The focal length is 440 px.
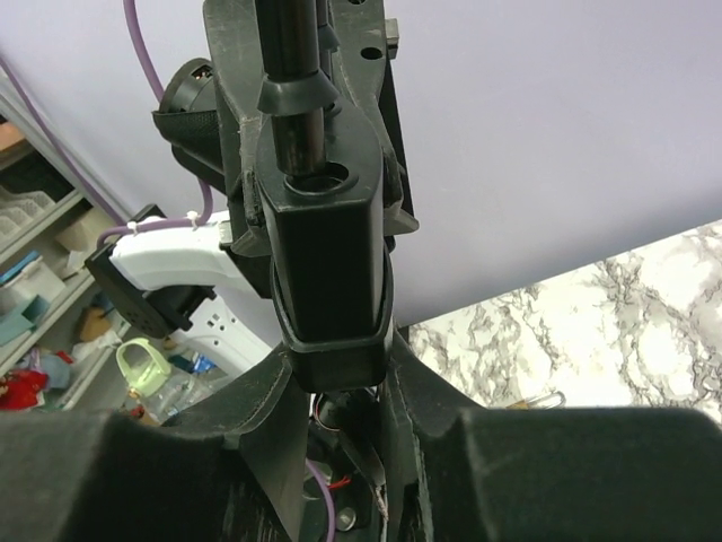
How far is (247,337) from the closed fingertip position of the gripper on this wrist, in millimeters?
420

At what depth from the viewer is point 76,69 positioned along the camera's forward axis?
2.020ft

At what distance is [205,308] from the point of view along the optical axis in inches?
20.00

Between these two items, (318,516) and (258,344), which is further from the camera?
(318,516)

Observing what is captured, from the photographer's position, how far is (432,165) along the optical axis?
0.672 meters

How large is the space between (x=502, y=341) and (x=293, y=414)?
63.7 cm

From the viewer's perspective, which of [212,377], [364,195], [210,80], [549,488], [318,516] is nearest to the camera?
[549,488]

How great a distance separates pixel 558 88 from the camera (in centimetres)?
59.1

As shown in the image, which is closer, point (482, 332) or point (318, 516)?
point (318, 516)

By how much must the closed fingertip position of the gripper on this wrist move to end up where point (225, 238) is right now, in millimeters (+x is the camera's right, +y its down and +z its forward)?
(-98, -46, 182)

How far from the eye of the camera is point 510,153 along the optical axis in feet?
2.132

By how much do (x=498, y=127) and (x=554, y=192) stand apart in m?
0.142

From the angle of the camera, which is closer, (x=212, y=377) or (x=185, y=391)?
(x=185, y=391)

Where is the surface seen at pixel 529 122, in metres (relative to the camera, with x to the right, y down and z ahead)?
(0.234, -0.213, 0.621)

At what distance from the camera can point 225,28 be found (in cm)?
16.3

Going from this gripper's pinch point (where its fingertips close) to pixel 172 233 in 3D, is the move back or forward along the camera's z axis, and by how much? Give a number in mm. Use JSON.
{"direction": "forward", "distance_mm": 242}

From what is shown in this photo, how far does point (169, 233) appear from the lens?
394 mm

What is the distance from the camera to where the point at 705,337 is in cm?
52.9

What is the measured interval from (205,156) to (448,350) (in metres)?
0.561

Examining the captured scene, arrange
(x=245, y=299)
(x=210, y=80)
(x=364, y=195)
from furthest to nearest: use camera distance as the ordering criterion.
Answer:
(x=245, y=299)
(x=210, y=80)
(x=364, y=195)

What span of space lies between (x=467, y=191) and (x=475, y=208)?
3.3 cm

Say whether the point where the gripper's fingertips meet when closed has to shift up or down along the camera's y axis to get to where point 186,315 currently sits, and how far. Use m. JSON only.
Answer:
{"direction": "down", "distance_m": 0.027}

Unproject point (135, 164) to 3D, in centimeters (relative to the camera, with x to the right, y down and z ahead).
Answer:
(-36.2, -17.3, 69.8)

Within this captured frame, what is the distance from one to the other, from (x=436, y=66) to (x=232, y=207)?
510 millimetres

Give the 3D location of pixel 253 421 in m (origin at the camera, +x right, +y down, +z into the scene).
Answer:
(-0.018, 0.024, 0.072)

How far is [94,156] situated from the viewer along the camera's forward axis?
2.281 ft

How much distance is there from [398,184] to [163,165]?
27.12 inches
